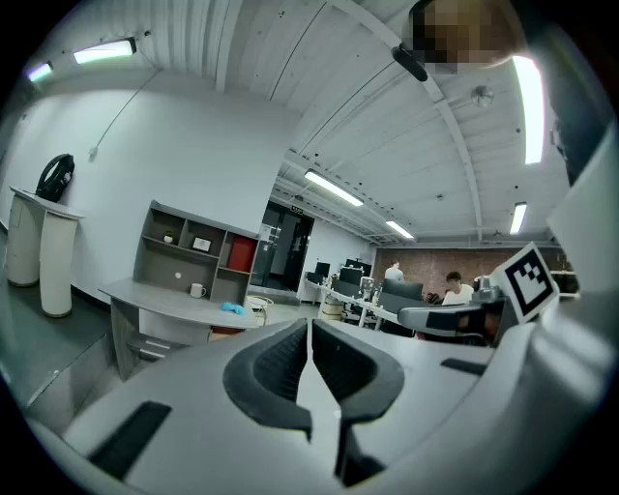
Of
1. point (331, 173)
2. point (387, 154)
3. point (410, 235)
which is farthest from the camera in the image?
point (410, 235)

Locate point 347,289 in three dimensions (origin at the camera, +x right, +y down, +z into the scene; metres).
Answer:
(0.744, 0.831, 2.719)

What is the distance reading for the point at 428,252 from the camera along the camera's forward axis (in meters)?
3.995

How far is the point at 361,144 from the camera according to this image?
1735 millimetres

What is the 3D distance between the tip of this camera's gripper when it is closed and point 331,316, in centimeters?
339.5

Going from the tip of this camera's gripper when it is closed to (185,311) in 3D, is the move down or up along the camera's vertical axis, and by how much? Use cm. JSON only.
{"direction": "down", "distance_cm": 32.2}

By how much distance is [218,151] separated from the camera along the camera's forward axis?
3.397 ft

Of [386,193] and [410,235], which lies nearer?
[386,193]

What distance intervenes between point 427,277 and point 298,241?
437.2 cm

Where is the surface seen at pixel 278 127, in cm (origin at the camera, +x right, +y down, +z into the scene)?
(-34.5, -132.5, 131.8)

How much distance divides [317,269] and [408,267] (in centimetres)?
322.9

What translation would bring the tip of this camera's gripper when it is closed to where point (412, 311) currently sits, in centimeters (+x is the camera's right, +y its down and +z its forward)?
(11.3, 2.3, 3.2)

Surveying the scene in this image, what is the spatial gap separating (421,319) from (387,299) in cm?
223.2

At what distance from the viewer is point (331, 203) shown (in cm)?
340.9

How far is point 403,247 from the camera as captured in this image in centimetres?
468.0

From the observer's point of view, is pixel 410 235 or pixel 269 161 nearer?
pixel 269 161

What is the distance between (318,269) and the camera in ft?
13.081

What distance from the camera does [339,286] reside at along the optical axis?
2932 millimetres

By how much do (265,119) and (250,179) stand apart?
2.533 ft

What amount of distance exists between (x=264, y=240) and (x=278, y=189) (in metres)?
1.425

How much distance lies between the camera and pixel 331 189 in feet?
7.564

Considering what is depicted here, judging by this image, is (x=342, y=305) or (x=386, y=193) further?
(x=342, y=305)

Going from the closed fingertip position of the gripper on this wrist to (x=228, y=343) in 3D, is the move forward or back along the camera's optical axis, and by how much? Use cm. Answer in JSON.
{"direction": "back", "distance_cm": 4.8}

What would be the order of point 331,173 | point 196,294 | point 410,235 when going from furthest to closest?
point 410,235
point 331,173
point 196,294

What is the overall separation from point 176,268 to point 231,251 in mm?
475

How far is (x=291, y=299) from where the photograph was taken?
4.016m

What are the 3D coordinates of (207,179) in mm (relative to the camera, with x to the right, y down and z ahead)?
(-856, -571, 1012)
